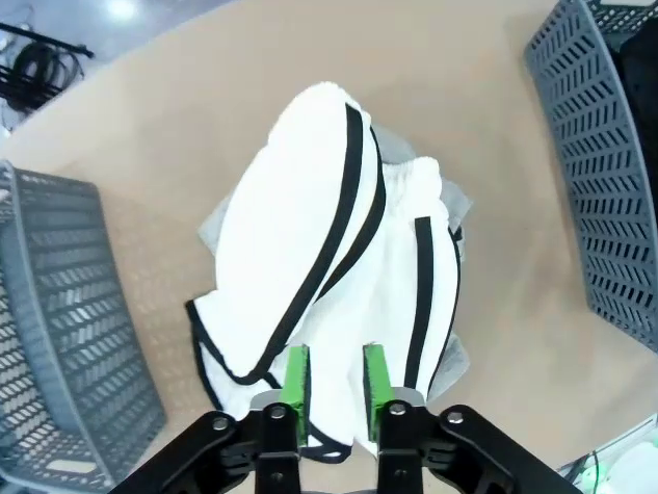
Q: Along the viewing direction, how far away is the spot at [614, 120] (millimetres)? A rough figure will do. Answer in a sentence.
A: Judging by eye, the spot at [614, 120] is 193 mm from the camera.
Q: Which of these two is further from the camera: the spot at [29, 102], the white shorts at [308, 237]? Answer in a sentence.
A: Out of the spot at [29, 102] and the white shorts at [308, 237], the one further from the camera is the spot at [29, 102].
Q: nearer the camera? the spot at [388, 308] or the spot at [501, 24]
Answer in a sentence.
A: Between the spot at [388, 308] and the spot at [501, 24], the lens is nearest to the spot at [388, 308].
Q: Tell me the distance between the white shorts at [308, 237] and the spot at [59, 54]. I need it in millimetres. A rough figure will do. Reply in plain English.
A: Straight-line distance, the white shorts at [308, 237] to the spot at [59, 54]: 1813 mm.
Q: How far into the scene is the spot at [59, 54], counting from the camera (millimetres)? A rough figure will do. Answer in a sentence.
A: Along the camera's viewing axis, the spot at [59, 54] is 1233 mm out.
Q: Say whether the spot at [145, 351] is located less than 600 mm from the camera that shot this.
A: yes
